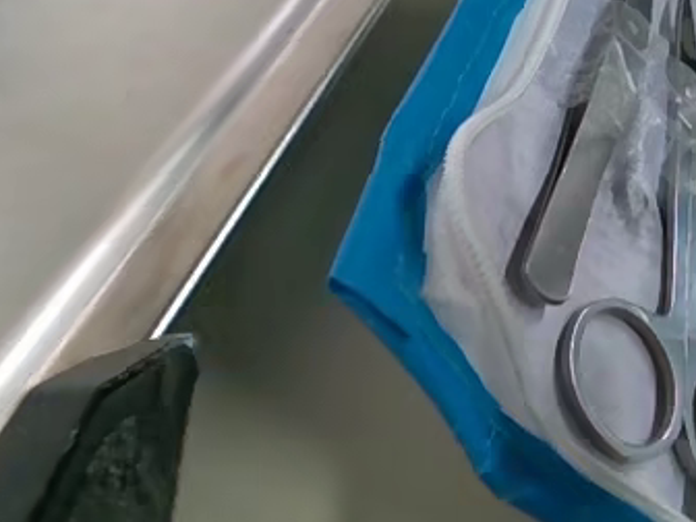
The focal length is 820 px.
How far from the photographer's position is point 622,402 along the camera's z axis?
0.117 meters

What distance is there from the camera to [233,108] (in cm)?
17.6

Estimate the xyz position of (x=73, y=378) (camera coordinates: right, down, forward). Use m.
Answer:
(-0.027, 0.011, 0.081)

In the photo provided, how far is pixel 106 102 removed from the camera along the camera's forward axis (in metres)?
0.173

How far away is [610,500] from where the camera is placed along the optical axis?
0.109 meters

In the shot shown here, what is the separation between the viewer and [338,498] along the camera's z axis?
0.125m

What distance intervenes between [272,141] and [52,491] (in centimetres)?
8.1

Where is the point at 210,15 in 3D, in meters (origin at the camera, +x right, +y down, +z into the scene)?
(-0.033, -0.058, 0.196)

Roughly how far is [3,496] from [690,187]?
0.127 metres

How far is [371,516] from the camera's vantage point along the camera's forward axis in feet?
0.406

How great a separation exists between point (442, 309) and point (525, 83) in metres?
0.040

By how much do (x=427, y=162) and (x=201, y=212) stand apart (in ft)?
0.113

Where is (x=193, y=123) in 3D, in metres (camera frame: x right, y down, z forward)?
(-0.032, -0.029, 0.172)

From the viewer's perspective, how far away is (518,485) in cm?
10.4

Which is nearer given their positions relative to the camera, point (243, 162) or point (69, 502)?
point (69, 502)

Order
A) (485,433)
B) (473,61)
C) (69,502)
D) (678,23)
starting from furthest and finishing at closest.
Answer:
(678,23), (473,61), (485,433), (69,502)

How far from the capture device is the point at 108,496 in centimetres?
7.3

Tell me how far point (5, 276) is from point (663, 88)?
12.2 centimetres

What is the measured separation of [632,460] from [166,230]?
74 millimetres

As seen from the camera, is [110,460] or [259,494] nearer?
[110,460]

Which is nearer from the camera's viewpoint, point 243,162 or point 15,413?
point 15,413

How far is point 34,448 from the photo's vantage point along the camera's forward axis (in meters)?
0.069

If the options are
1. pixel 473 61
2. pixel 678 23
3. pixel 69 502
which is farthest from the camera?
pixel 678 23
